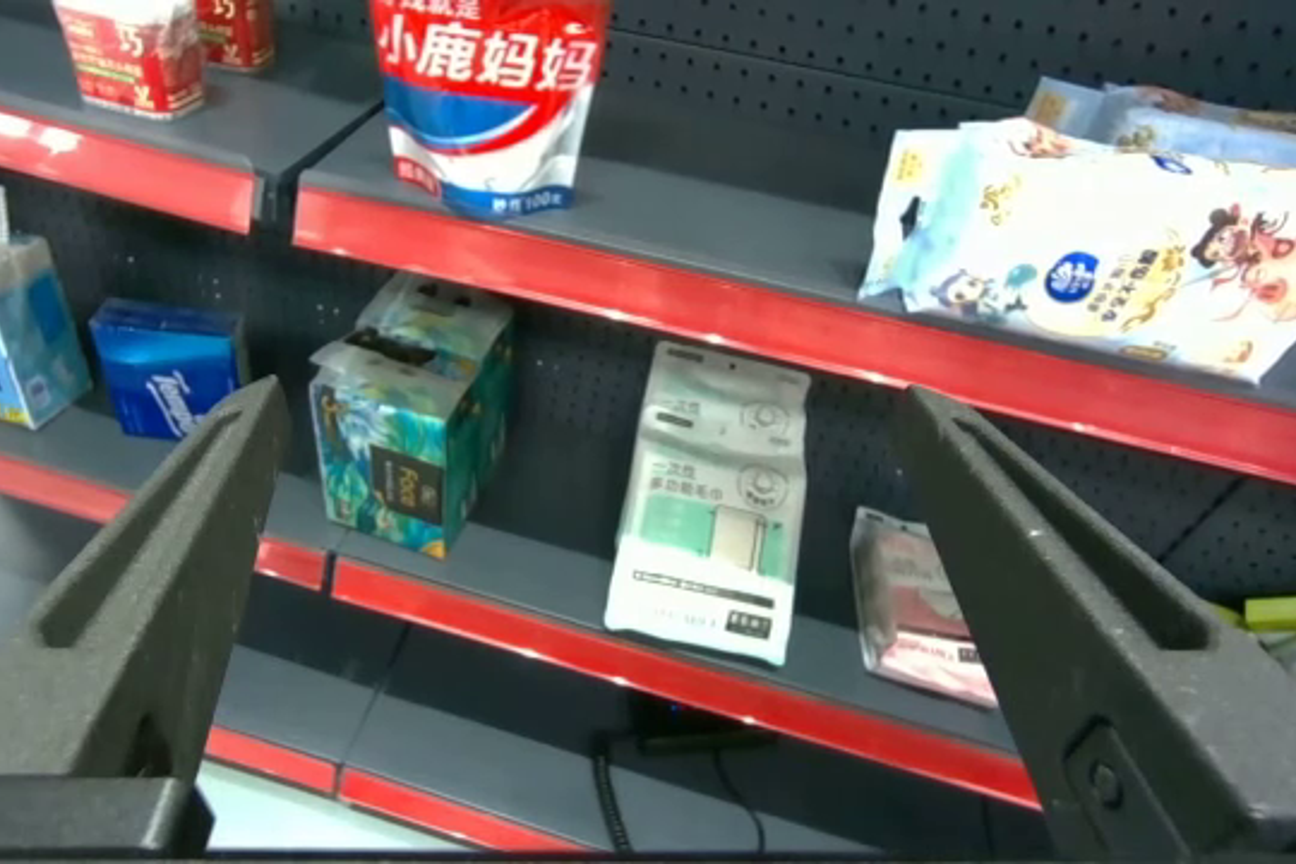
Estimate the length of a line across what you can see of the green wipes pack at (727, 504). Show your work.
Real span: about 17.2 cm
Endpoints: (630, 487), (800, 518)
Apparent span = sqrt((800 - 630)^2 + (518 - 487)^2) = 173 px
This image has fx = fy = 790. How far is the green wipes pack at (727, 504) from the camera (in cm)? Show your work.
Distance = focal length * real span / apparent span = 790 * 17.2 / 173 = 78.5 cm
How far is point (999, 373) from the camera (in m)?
0.482
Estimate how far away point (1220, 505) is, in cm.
83.7
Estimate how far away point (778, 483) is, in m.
0.796
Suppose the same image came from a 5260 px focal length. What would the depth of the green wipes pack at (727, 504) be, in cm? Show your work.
Distance = focal length * real span / apparent span = 5260 * 17.2 / 173 = 523.0 cm
